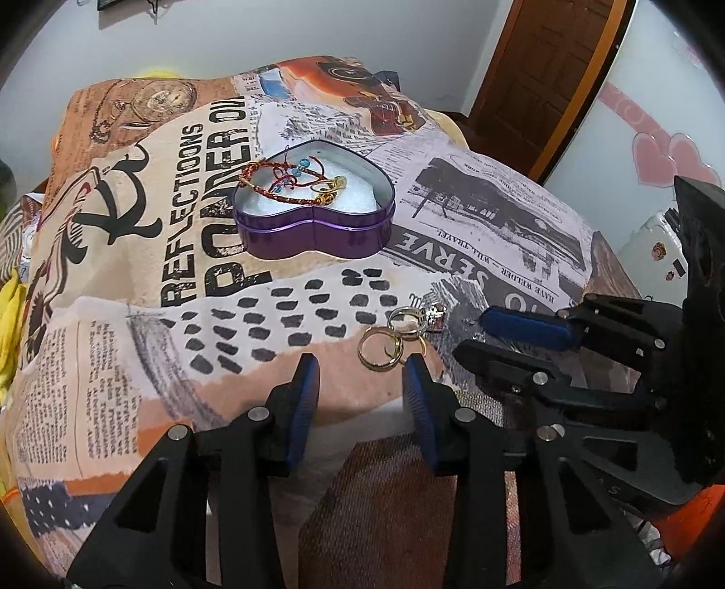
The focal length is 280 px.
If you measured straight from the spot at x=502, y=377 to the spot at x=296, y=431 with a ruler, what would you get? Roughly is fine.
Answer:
around 4 in
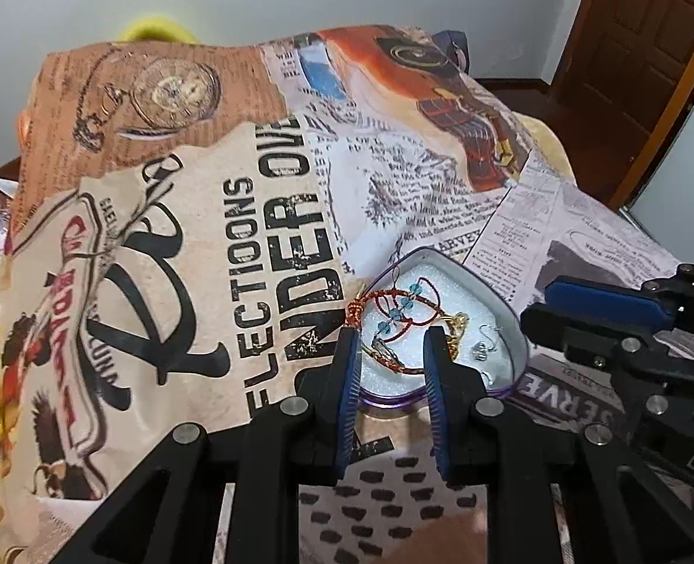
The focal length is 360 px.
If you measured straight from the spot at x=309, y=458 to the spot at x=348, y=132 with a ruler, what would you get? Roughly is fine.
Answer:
around 12 in
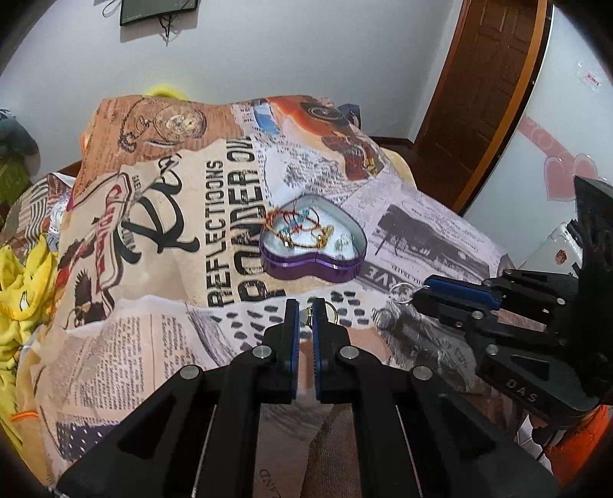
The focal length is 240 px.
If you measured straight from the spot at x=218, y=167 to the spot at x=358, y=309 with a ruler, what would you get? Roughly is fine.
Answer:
around 10 in
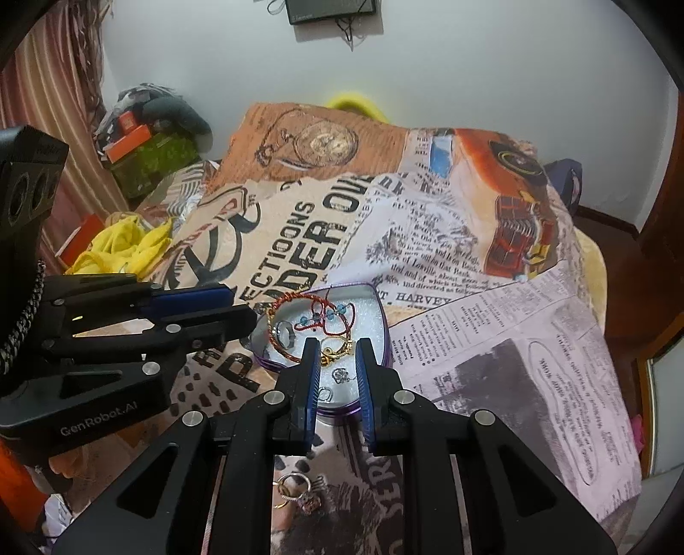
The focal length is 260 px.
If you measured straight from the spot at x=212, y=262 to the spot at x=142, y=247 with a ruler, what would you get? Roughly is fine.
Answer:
around 15 in
